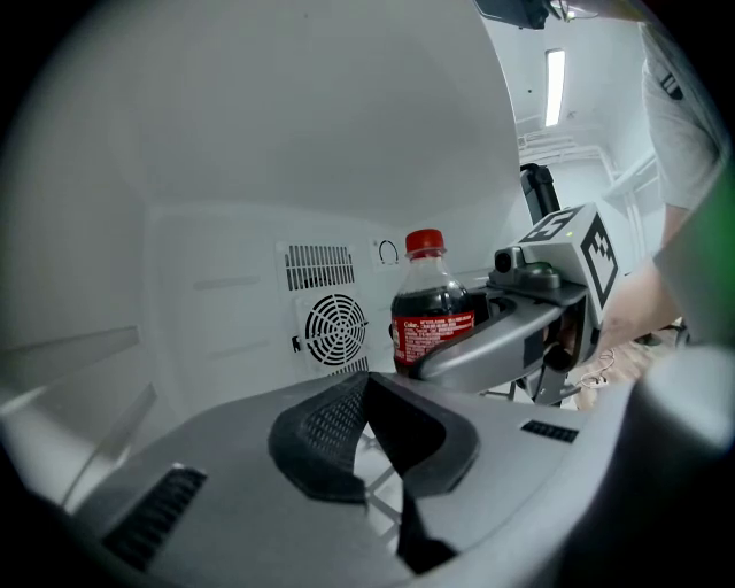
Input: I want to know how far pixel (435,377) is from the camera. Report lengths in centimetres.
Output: about 7.7 centimetres
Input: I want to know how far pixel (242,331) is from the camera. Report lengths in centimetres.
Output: about 12.6 centimetres
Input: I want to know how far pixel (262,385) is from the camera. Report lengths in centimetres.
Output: about 13.0 centimetres
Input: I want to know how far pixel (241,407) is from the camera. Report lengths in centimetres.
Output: about 5.5 centimetres
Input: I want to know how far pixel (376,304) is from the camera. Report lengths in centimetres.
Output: about 24.4 centimetres
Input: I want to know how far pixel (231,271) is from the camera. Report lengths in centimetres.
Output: about 12.4 centimetres
